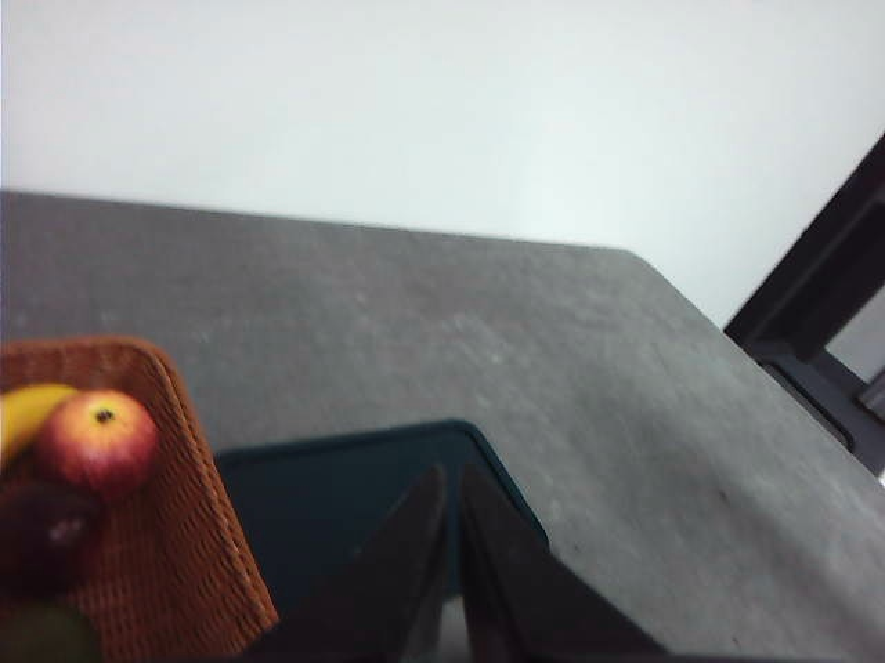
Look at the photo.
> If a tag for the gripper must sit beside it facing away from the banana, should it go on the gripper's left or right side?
Right
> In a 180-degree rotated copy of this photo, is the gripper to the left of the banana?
Yes
